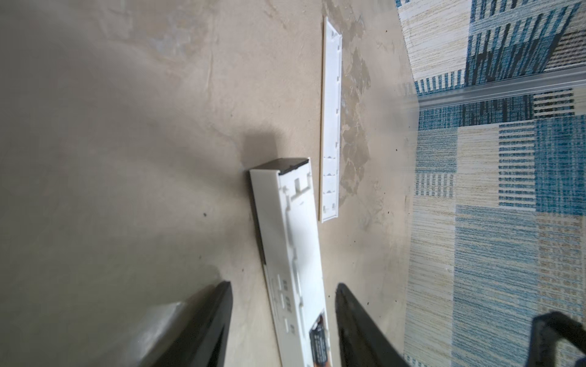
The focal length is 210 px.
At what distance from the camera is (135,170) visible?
0.07m

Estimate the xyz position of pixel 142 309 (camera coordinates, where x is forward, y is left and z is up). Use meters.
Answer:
(0.072, 0.049, -0.044)

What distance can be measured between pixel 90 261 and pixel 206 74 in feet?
0.24

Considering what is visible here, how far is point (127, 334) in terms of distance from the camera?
6.9cm

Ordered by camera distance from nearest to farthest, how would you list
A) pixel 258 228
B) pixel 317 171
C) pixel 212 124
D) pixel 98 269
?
pixel 98 269 → pixel 212 124 → pixel 258 228 → pixel 317 171

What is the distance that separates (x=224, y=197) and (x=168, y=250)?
3.1cm

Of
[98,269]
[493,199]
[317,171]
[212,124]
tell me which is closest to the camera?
[98,269]

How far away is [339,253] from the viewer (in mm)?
201

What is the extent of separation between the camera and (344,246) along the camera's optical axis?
20.9 centimetres

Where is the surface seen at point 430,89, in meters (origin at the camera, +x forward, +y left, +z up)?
(0.616, -0.450, 0.248)

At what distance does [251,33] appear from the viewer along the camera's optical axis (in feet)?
0.35

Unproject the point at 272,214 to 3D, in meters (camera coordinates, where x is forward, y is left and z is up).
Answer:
(0.100, 0.004, -0.017)

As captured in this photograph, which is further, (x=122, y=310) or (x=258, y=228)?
(x=258, y=228)

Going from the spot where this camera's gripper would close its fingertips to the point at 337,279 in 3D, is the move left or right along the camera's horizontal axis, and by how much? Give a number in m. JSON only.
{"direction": "right", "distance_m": 0.055}

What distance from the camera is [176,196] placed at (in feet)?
0.26

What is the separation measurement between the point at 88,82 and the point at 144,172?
0.03 metres

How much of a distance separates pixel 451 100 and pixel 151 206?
2.649 ft

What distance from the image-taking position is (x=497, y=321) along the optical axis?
49.2 centimetres

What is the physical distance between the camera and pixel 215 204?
0.09 metres

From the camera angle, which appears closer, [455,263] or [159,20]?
[159,20]

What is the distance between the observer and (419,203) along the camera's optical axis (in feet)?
2.07

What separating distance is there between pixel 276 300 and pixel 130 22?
0.435 ft

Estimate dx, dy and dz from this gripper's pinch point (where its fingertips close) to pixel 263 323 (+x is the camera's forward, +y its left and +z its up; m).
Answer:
(0.026, 0.009, -0.029)

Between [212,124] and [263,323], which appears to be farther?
[263,323]

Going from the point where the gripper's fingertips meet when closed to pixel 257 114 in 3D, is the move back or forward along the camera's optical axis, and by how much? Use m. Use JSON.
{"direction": "forward", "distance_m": 0.018}

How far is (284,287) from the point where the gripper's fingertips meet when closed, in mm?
16

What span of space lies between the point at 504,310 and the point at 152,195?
770mm
